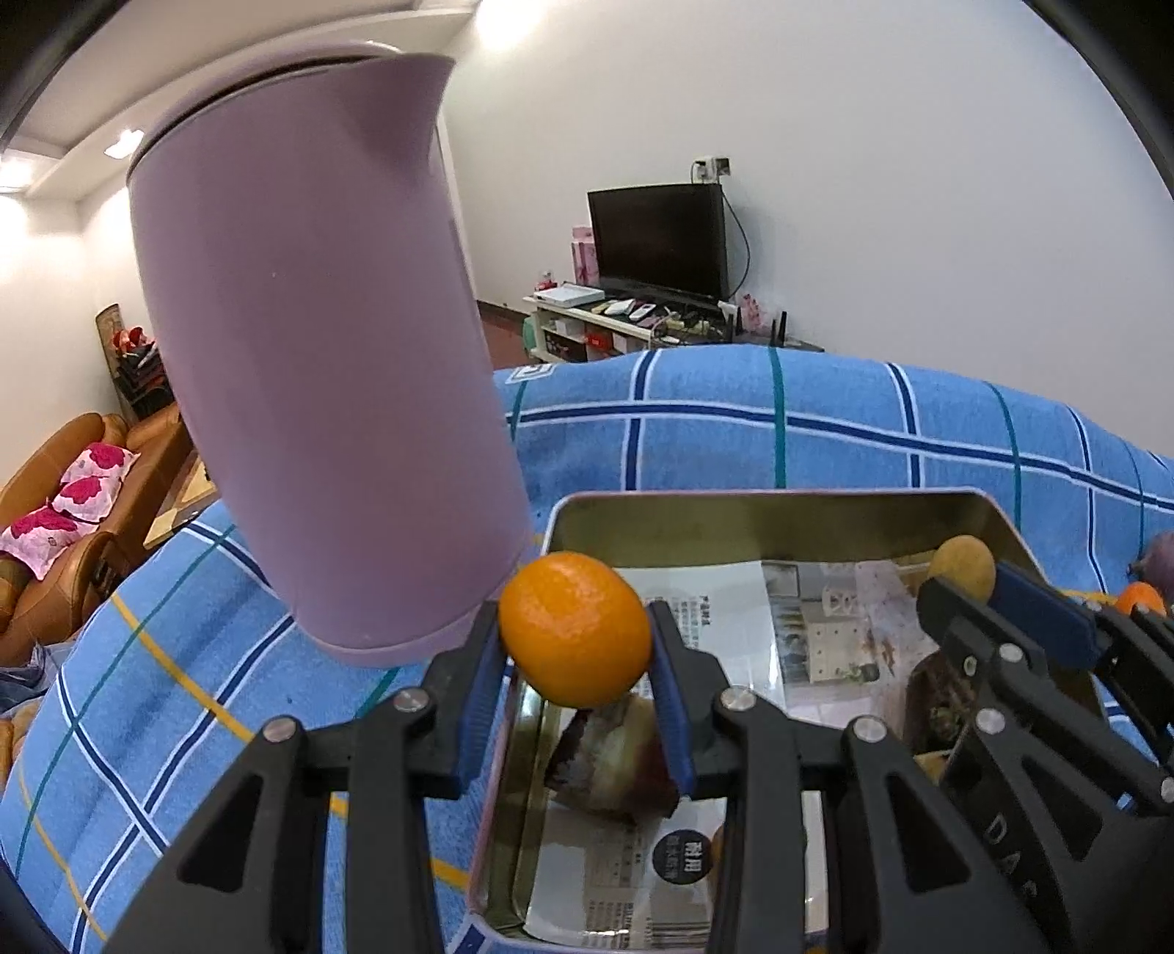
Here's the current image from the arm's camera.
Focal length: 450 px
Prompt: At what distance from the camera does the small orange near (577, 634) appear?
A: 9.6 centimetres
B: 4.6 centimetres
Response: A

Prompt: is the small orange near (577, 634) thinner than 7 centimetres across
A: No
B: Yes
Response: B

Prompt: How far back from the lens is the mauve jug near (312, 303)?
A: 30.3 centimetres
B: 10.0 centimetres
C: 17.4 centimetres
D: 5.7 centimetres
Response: B

